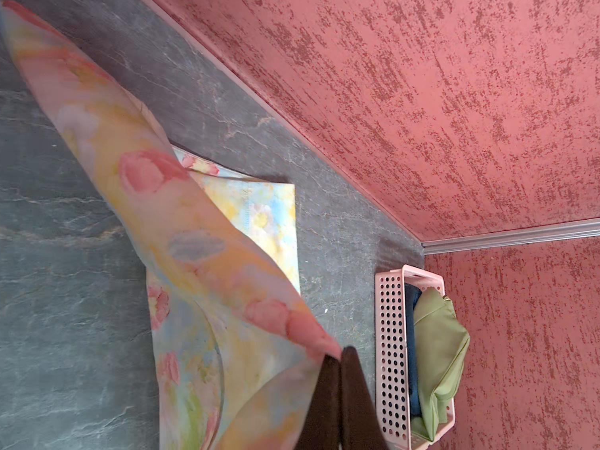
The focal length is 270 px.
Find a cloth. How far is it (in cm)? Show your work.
Position in the image: (442, 338)
Edge pixels: (416, 364), (463, 365)
Apparent size = √((463 - 416)² + (365 - 364)²) = 47 px
Real size ≈ 10.1 cm
Distance = focal length · real size / apparent size = 270 · 10.1 / 47 = 58.0 cm
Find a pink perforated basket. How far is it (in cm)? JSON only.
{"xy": [392, 387], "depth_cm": 55.6}
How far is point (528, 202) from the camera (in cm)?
67.1
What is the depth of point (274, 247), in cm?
42.4
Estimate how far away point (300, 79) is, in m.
0.45
